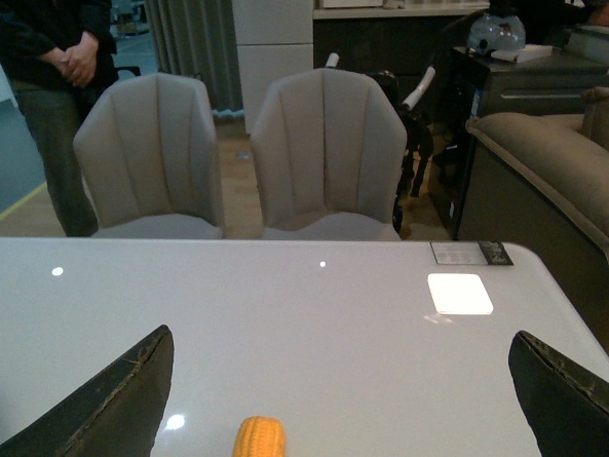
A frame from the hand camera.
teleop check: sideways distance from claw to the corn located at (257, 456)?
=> 0.053 meters to the left
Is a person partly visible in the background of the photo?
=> Yes, a person is partly visible standing on the left side of the background.
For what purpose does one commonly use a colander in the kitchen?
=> A colander is commonly used to drain water from food such as pasta or washed vegetables.
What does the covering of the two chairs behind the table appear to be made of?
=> The chairs appear to be covered in a light-coloured fabric or similar upholstery.
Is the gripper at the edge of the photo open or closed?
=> It is open.
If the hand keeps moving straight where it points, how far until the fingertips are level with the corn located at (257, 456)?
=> ~0.146 meters
